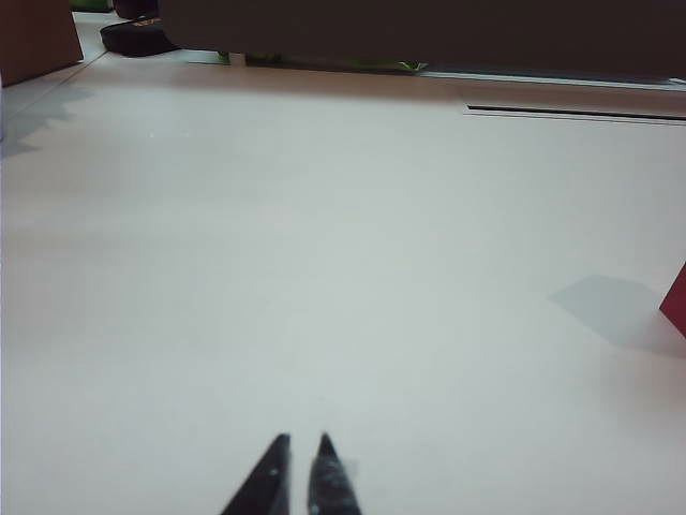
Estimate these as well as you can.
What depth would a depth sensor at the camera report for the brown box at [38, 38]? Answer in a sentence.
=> The depth at the brown box at [38, 38] is 61.1 cm.
